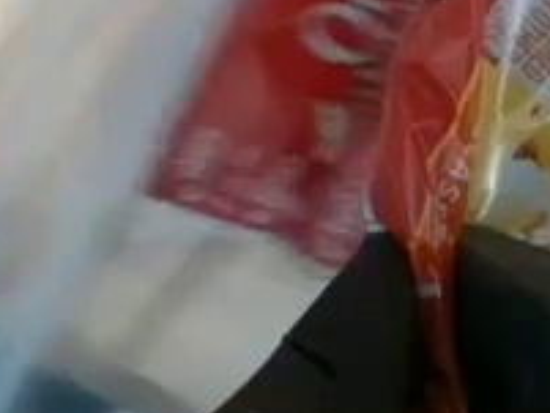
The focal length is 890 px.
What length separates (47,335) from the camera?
284 millimetres

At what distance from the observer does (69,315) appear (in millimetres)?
282

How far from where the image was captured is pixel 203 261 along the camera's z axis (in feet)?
0.908

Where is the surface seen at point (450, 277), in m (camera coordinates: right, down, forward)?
(0.019, 0.007, 0.093)

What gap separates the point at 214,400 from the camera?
0.993ft

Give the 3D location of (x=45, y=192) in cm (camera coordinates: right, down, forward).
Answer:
(-6.5, -0.5, 26.2)

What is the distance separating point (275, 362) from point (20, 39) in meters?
0.186

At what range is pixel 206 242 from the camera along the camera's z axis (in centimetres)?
27.3

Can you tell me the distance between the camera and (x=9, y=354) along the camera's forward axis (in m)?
0.286

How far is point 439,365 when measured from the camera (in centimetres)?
9.5

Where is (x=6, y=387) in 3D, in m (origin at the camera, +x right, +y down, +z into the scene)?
(-0.083, 0.056, 0.292)

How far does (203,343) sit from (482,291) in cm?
21.2

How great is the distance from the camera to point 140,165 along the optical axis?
259 millimetres

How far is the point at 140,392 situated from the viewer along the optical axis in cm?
29.8
